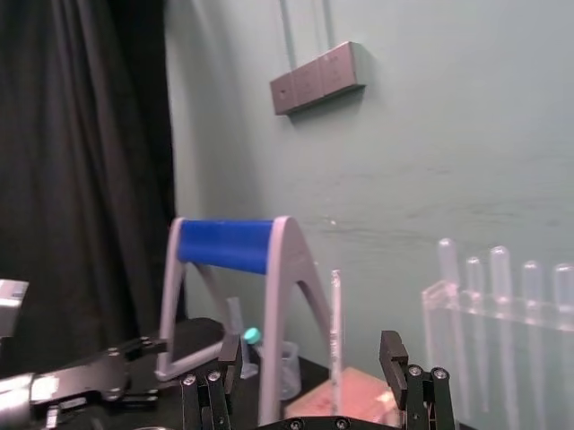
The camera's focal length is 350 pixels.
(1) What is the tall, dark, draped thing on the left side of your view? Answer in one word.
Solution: Curtain
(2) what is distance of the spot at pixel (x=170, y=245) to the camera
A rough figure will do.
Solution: 63 centimeters
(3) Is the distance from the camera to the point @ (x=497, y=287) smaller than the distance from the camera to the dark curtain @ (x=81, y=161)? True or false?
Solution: True
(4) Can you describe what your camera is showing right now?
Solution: A gripper is over a black surface with a stand topped by a blue panel, a thin upright rod and a clear rack of tubes, in front of a pale wall and a dark curtain.
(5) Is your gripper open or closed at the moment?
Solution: My gripper is open.
